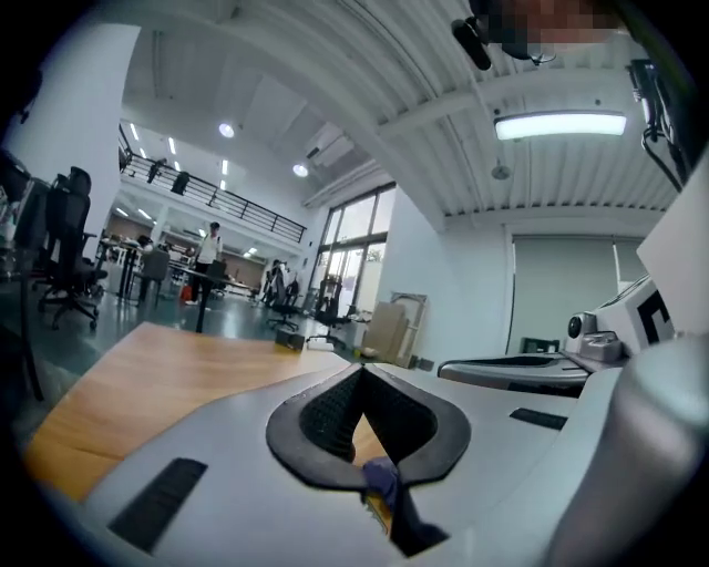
Does point column 249, row 199 fall at a range of less than 3 m from the camera? Answer: No.
Does point column 310, row 361 fall at a range of less than 0.4 m from the camera? Answer: No.
Does point column 437, row 330 fall at a range of less than 5.4 m from the camera? Answer: Yes.
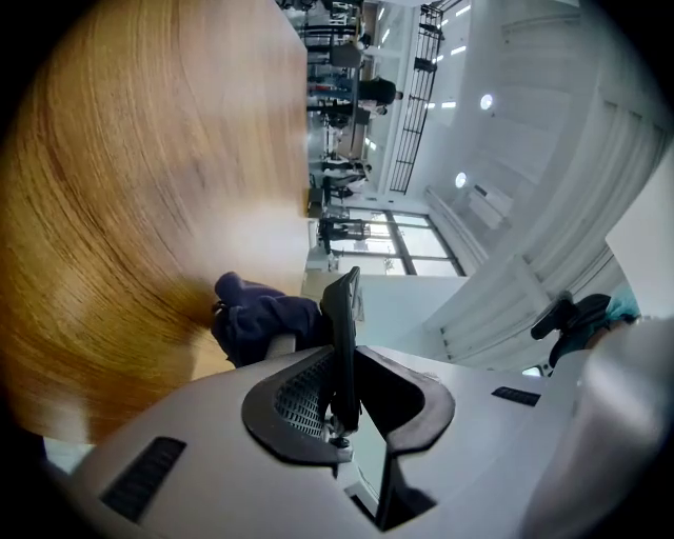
Does point column 364, row 332 fall at a range of less than 6 m from the camera? Answer: Yes.
Does point column 335, row 259 fall at a range of less than 8 m from the camera? Answer: Yes.
Does point column 373, row 307 fall at a range of less than 2 m from the camera? Answer: No.
